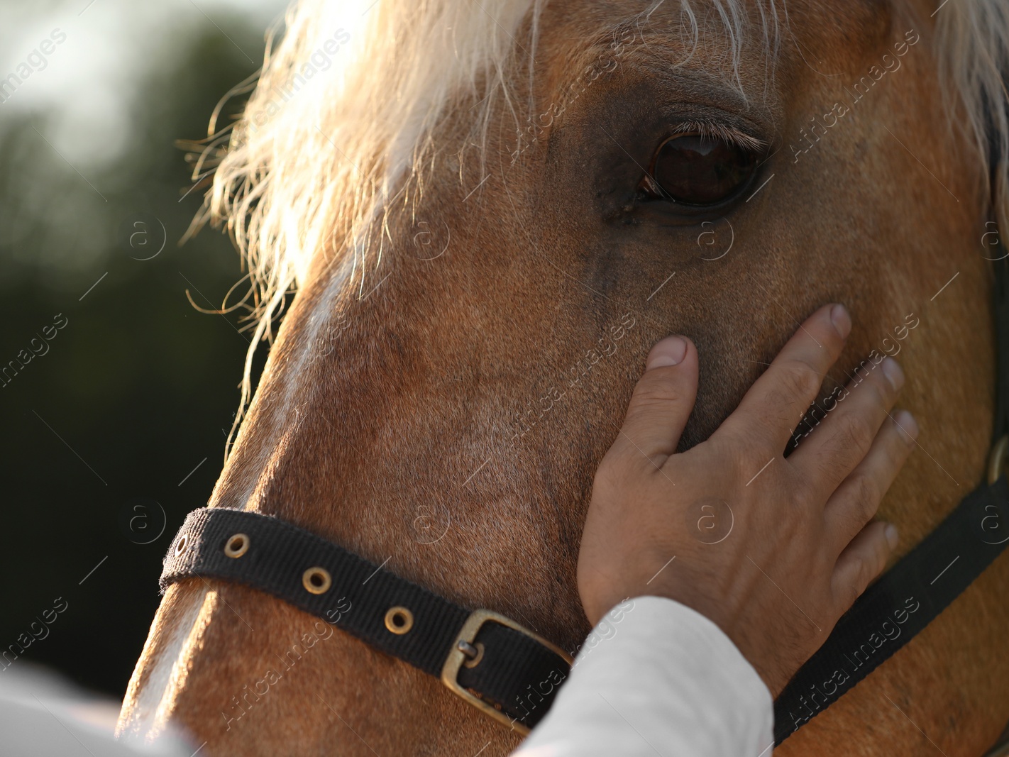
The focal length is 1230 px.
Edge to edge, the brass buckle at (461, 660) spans 1.6 inches.
